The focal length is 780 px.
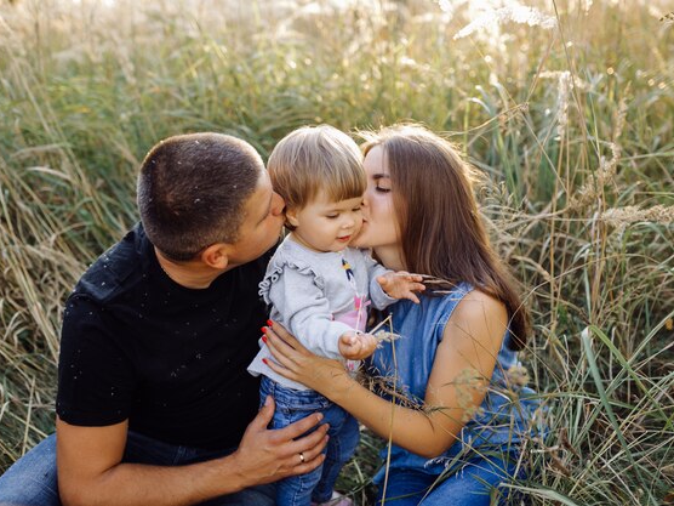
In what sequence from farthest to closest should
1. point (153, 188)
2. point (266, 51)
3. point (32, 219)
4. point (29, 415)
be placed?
point (266, 51) → point (32, 219) → point (29, 415) → point (153, 188)

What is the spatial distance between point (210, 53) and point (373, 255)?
7.00 feet

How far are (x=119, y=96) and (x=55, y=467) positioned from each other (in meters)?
2.22

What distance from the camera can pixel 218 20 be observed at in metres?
4.65

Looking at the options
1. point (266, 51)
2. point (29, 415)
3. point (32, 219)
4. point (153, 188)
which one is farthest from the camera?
point (266, 51)

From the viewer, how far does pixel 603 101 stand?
3572 millimetres

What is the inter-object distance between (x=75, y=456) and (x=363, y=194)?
109cm

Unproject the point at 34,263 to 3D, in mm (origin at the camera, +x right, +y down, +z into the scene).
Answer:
(-1304, 47, 3334)

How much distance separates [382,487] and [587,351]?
0.96 metres

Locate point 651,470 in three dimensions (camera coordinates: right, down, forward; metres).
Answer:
(0.89, 0.62, 2.22)

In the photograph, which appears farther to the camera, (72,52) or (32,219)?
(72,52)

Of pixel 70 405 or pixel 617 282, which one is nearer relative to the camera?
pixel 70 405

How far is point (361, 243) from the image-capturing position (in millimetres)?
2331

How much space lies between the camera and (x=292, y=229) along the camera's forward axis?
226 centimetres

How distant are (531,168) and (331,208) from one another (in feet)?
5.17

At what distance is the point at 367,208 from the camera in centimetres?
236

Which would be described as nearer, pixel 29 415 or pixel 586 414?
pixel 586 414

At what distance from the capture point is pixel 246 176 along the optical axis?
2.10 meters

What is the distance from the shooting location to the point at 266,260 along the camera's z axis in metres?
2.50

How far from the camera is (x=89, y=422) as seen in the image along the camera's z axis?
83.0 inches

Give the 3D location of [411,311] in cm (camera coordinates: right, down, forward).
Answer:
(23, 18, 243)

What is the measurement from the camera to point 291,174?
218 centimetres

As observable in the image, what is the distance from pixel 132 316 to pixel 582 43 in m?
2.22
